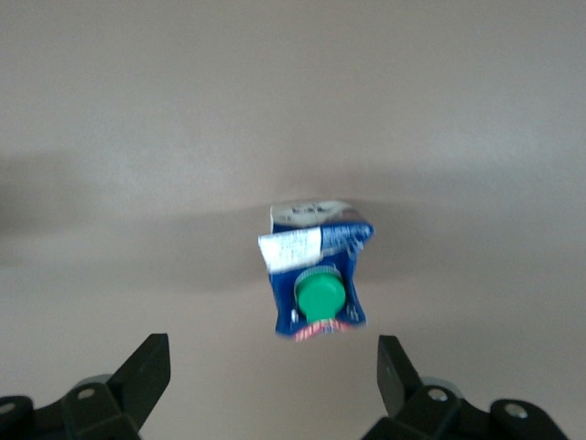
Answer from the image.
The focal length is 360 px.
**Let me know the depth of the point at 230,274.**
~39.5 cm

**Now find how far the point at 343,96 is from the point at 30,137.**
~32.9 cm

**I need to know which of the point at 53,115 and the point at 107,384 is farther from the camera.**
the point at 53,115

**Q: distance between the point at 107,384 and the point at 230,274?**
~28.0 cm

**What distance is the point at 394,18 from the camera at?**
~36.7 cm

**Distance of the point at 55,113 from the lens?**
~36.3 cm

